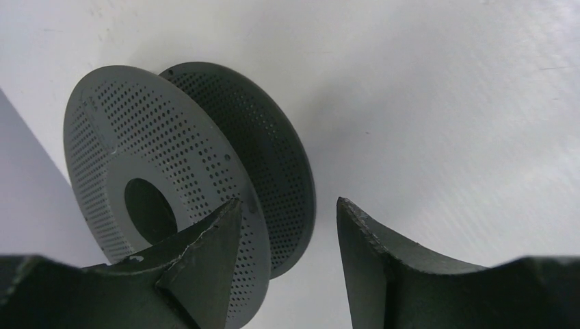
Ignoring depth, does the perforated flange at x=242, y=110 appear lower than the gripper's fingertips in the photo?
No.
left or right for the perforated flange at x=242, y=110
Left.
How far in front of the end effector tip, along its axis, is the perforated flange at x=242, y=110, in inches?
Approximately 3.3 in.
